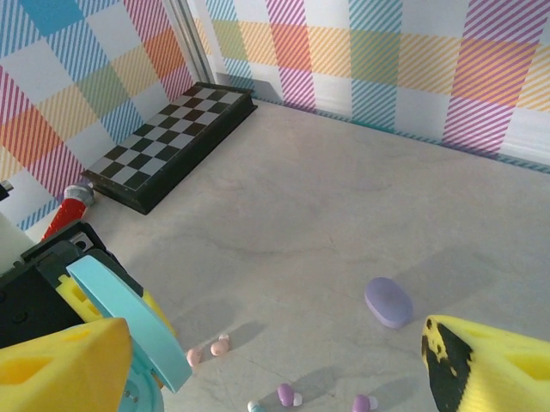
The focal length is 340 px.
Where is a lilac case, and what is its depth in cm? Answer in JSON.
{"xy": [388, 302], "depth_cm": 37.8}
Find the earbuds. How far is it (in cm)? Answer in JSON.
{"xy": [286, 396], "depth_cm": 34.7}
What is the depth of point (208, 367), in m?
0.398
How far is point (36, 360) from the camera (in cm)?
7.0
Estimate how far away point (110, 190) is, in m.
0.619
